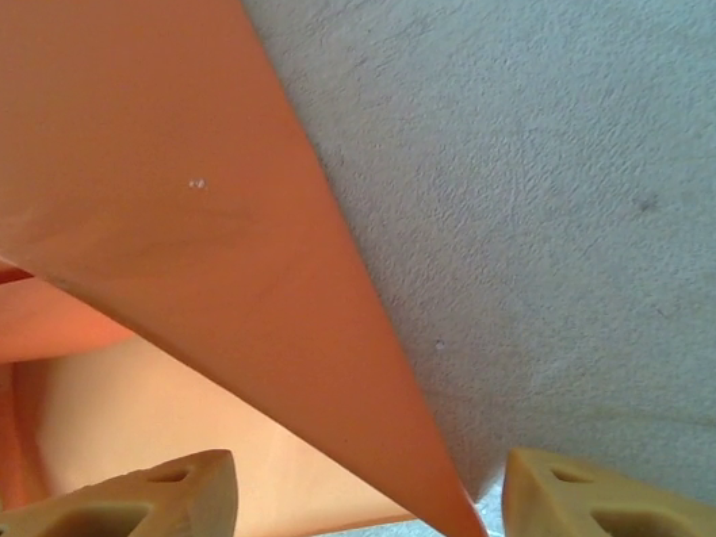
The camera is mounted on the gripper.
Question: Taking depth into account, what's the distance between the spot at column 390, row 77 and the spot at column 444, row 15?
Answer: 1.3 centimeters

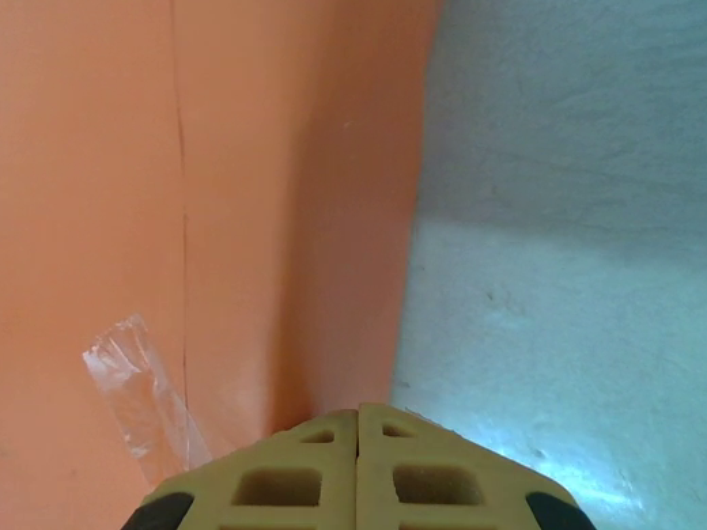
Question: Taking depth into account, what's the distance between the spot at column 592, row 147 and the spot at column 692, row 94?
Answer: 2.2 centimeters

